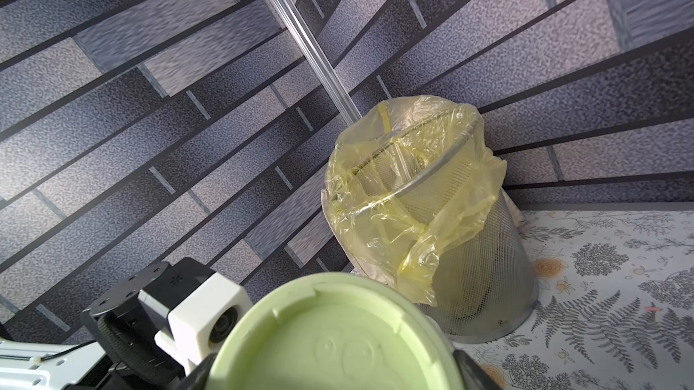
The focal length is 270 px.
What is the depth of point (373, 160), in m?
0.494
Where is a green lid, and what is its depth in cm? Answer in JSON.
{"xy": [335, 372], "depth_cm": 8.7}
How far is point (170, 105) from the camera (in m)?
0.623
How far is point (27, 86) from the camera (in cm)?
51.7
